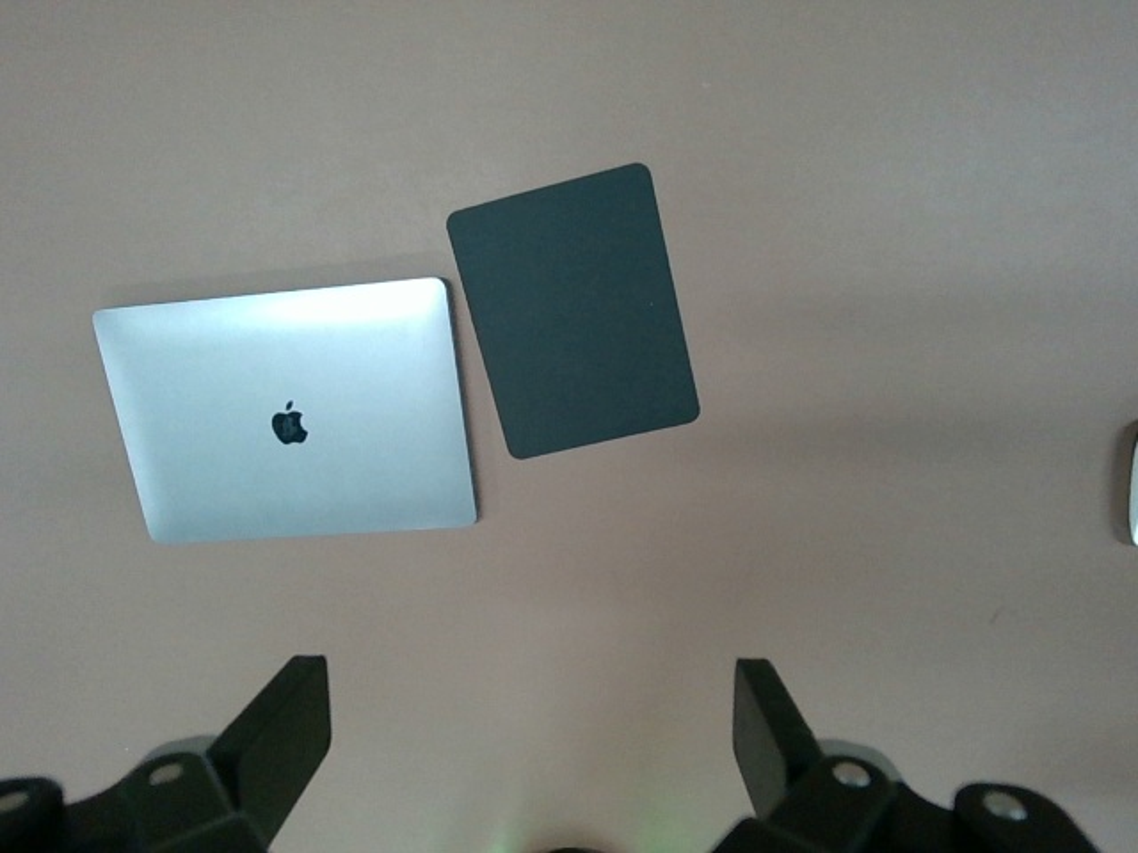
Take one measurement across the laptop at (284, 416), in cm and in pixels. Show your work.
Physical size ≈ 21.0 cm
Endpoints: (273, 294), (296, 535)
Size in the image = √((296 − 273)² + (535 − 294)²) = 242 px
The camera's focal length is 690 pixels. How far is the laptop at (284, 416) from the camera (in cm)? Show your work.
Distance = focal length × physical size ÷ size in the image = 690 × 21.0 ÷ 242 = 59.9 cm
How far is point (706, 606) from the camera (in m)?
0.615
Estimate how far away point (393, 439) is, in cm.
58.3
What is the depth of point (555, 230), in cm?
54.1
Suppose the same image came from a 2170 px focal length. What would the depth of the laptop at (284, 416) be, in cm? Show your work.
Distance = focal length × physical size ÷ size in the image = 2170 × 21.0 ÷ 242 = 188.3 cm
